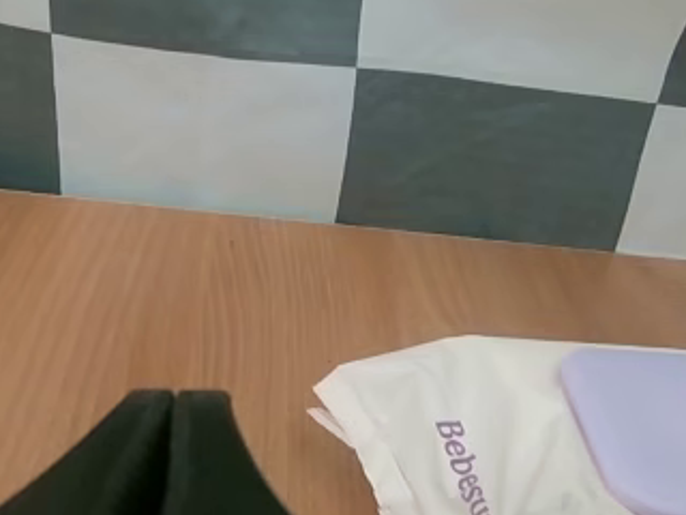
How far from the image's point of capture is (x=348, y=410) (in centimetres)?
28.5

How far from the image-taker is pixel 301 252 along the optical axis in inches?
16.82

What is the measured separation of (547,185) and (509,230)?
32mm

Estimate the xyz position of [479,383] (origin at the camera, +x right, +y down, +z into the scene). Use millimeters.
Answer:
(42, 39, 271)

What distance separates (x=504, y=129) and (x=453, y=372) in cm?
20.0

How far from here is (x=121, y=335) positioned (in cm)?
35.1

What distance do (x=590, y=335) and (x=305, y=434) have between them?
155 millimetres

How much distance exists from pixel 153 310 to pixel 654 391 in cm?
21.0

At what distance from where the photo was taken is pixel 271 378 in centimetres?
34.3

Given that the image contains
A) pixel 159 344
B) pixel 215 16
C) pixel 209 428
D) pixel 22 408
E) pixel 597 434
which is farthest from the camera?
pixel 215 16

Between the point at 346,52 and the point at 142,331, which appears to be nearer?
the point at 142,331

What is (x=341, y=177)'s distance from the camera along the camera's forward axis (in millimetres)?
446

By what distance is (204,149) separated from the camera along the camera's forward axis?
43.6 centimetres

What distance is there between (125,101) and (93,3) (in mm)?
53

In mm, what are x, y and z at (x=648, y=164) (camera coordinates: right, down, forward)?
(160, -50, 450)

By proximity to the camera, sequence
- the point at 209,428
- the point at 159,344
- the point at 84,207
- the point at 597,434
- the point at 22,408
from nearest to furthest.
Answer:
the point at 209,428
the point at 597,434
the point at 22,408
the point at 159,344
the point at 84,207

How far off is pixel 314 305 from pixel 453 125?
4.93 inches

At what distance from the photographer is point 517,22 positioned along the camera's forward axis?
0.411 m

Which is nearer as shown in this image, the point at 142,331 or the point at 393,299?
the point at 142,331

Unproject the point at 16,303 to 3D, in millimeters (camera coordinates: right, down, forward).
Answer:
(-144, 21, 357)

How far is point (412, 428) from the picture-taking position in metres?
0.270

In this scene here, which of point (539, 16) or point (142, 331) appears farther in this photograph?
point (539, 16)

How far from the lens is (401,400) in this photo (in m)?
0.277
